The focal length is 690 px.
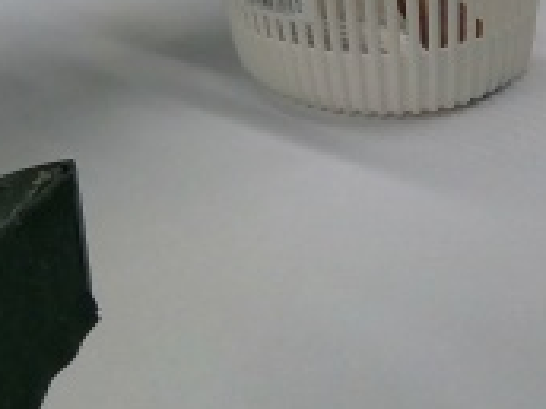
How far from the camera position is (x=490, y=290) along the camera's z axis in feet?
0.652

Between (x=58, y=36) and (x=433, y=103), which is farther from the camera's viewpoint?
(x=58, y=36)

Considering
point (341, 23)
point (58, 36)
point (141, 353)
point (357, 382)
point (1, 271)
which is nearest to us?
point (1, 271)

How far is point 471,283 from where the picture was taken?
0.202 m

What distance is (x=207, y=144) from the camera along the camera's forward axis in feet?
0.959

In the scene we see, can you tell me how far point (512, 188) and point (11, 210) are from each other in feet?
0.625

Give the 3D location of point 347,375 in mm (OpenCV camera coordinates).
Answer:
(20, 45, 184)

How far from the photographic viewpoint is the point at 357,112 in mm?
284

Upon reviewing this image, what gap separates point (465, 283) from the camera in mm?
203

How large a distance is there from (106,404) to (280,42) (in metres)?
0.158

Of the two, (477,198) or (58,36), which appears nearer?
(477,198)

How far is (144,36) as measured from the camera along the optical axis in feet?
1.315

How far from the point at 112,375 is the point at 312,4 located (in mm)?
148

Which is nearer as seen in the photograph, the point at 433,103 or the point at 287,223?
the point at 287,223

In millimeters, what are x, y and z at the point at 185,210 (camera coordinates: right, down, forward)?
(-31, 2, 256)

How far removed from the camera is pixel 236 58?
1.174ft

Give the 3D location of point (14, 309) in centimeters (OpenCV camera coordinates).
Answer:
(-2.8, 1.1, 8.1)

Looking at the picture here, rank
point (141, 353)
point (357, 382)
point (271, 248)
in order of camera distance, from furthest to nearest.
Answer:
1. point (271, 248)
2. point (141, 353)
3. point (357, 382)

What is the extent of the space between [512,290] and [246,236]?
89mm

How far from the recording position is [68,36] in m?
0.418

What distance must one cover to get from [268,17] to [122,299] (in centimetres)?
12.9

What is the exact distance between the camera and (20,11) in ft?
1.544

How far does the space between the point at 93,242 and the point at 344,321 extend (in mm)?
98
